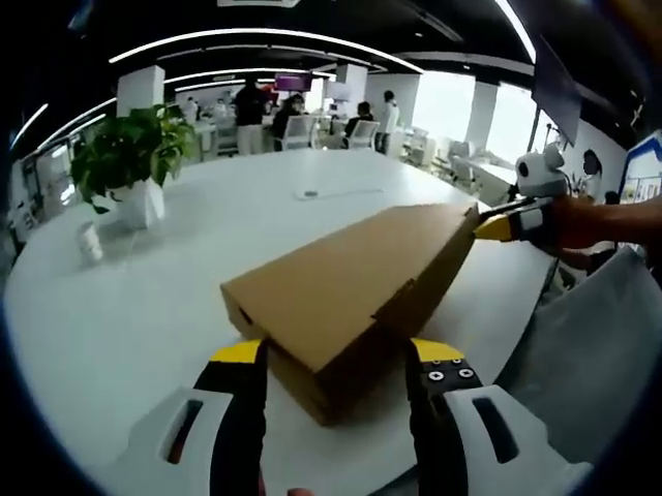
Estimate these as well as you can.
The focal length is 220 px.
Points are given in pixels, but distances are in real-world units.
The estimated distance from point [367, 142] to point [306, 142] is 1.0 m.
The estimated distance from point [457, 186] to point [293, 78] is 3.3 m.
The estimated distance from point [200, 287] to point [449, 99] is 6.0 m.
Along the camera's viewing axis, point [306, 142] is 2.8 m out.
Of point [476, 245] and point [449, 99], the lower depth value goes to point [476, 245].
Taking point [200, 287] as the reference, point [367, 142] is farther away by 2.9 m.
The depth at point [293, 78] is 2.6 m.
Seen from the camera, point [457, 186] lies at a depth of 3.4 m.
